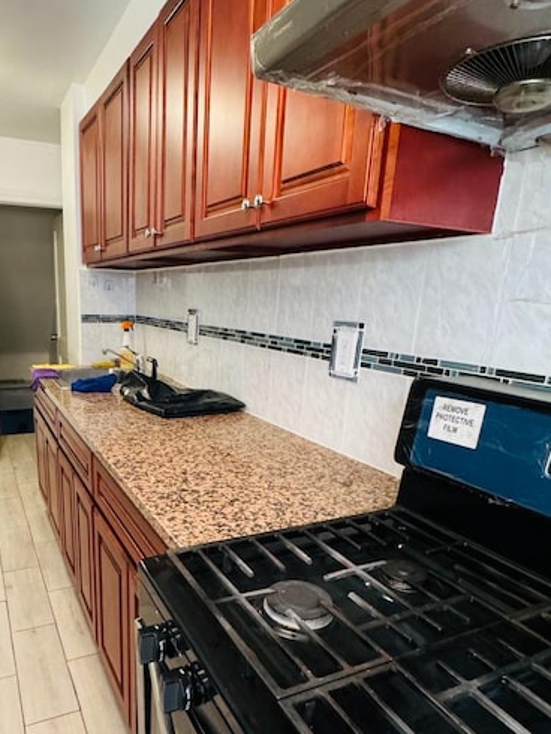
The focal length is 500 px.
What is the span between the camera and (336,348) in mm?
1493

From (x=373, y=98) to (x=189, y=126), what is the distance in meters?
0.83

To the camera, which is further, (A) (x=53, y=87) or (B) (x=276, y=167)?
(A) (x=53, y=87)

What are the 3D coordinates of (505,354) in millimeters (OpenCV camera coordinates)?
(439, -10, 1091)

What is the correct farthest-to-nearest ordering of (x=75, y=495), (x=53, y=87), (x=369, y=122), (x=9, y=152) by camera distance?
1. (x=9, y=152)
2. (x=53, y=87)
3. (x=75, y=495)
4. (x=369, y=122)

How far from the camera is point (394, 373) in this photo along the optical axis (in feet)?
4.34

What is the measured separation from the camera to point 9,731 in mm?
1310

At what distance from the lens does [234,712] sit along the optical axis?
19.3 inches

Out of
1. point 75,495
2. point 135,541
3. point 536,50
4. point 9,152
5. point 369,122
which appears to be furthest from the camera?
point 9,152

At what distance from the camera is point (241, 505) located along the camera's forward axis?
1.07 meters

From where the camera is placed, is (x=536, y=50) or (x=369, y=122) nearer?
(x=536, y=50)

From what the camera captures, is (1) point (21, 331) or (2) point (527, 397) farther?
(1) point (21, 331)

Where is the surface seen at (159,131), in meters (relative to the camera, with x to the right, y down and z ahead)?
(-0.40, -0.77, 1.76)

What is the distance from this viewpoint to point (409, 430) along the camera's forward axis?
1.05 meters

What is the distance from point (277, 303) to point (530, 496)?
108 centimetres

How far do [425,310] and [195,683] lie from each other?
0.96 meters

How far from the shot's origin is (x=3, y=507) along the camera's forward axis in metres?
2.89

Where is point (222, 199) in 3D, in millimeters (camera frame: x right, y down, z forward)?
(-153, -419, 1377)

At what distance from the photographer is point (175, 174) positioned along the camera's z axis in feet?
5.38

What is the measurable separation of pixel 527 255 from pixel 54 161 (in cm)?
375

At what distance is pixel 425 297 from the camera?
126cm

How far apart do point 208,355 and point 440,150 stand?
4.47 feet

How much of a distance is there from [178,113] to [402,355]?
100 cm
